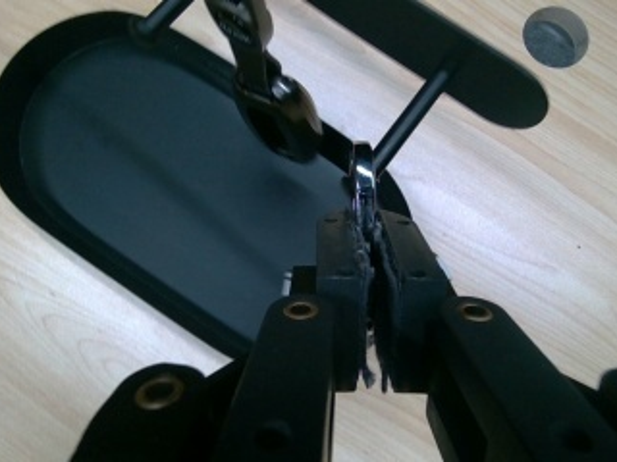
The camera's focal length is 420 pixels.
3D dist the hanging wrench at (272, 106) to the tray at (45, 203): 0.210 meters
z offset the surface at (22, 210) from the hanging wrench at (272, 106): 0.095 meters
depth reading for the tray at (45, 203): 0.297 meters
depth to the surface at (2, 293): 0.292 meters
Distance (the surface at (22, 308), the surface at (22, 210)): 0.070 meters
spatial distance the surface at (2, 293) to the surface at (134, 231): 0.096 meters
